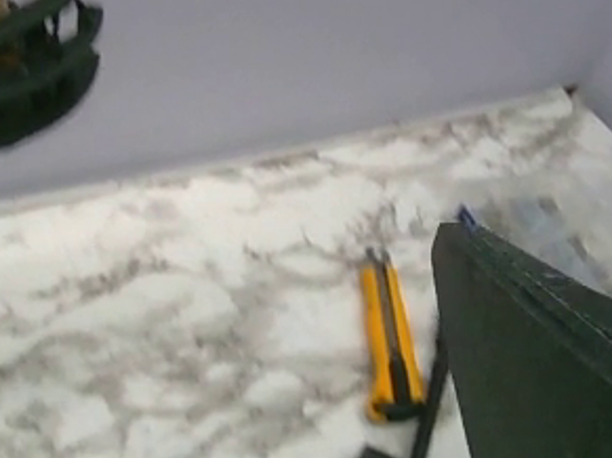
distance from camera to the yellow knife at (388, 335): 23 inches
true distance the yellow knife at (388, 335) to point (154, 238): 7 inches
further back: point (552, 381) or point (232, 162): Point (232, 162)
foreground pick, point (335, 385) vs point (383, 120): Point (335, 385)
